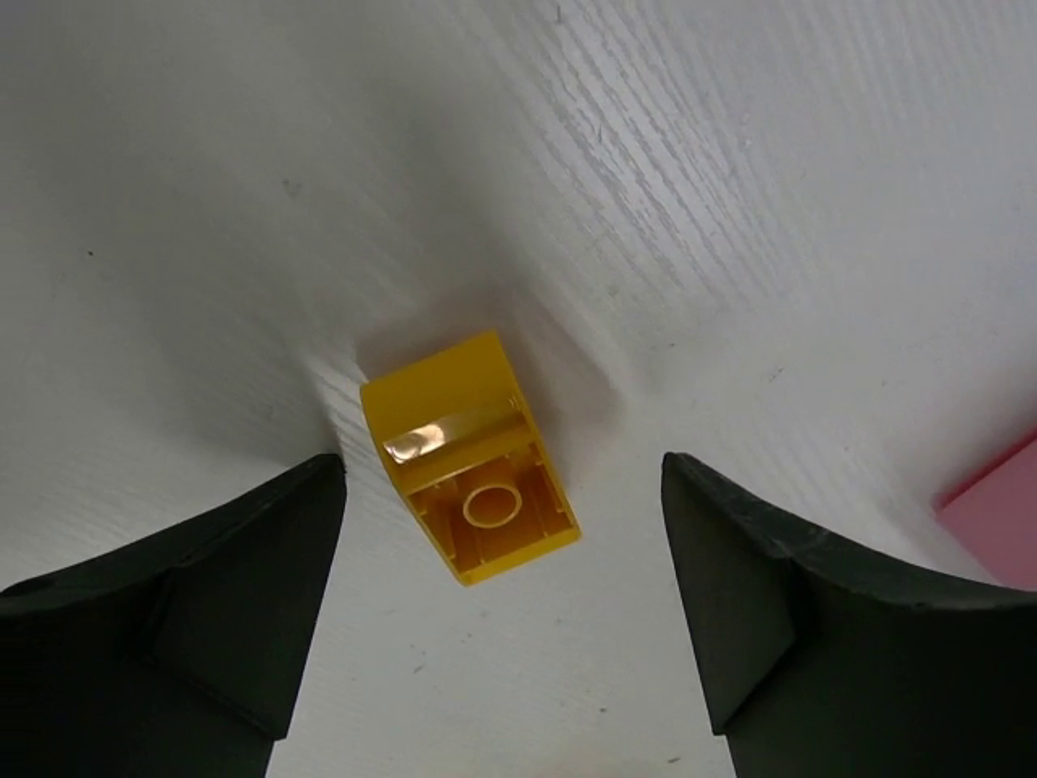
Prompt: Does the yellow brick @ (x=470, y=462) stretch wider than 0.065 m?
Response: nope

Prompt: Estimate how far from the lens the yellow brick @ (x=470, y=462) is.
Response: about 12.8 cm

